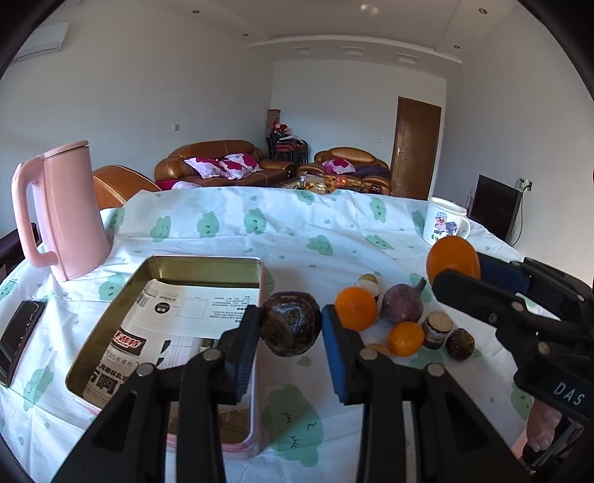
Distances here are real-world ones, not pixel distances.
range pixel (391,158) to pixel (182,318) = 4505 mm
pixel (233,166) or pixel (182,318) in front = pixel (182,318)
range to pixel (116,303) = 170 mm
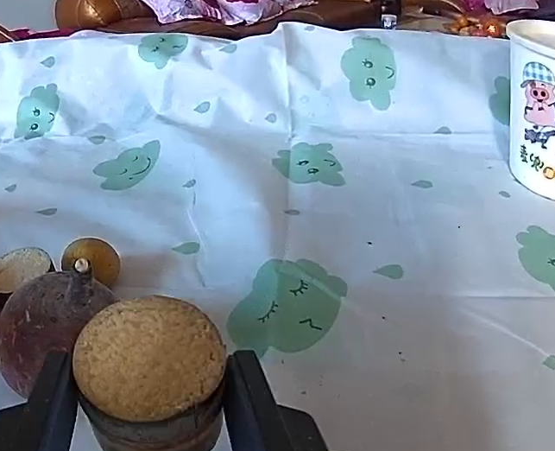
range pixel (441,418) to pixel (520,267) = 109 mm
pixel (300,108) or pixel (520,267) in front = pixel (520,267)
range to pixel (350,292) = 230 mm
